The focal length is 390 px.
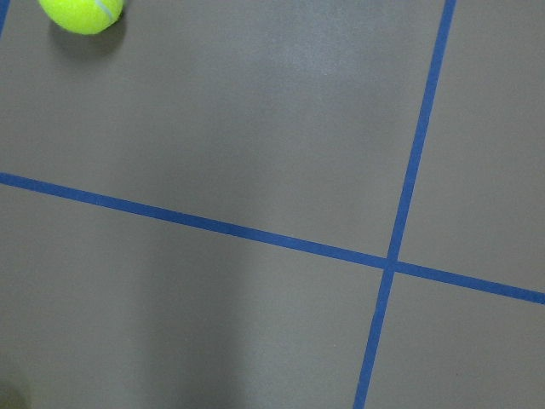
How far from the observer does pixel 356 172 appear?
0.363 m

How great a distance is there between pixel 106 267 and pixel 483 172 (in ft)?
1.174

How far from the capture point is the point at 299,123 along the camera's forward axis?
36.2 cm

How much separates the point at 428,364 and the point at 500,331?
74 millimetres

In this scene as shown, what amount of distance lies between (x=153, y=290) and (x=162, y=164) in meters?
0.114

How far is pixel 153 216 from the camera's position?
0.356 metres

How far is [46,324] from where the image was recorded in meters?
0.351

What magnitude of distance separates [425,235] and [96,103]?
0.324 meters

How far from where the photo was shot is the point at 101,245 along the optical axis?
35.4 centimetres

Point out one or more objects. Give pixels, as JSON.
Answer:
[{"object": "tennis ball", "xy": [82, 13]}]

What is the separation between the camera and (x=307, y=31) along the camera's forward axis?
36.5cm

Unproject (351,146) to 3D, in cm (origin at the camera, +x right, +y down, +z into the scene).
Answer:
(7.3, -5.3, 36.3)

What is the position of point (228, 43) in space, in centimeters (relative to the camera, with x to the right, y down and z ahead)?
(-4.1, -14.7, 36.2)

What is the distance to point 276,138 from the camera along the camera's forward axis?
1.185 feet

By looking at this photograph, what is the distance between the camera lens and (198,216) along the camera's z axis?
0.357m
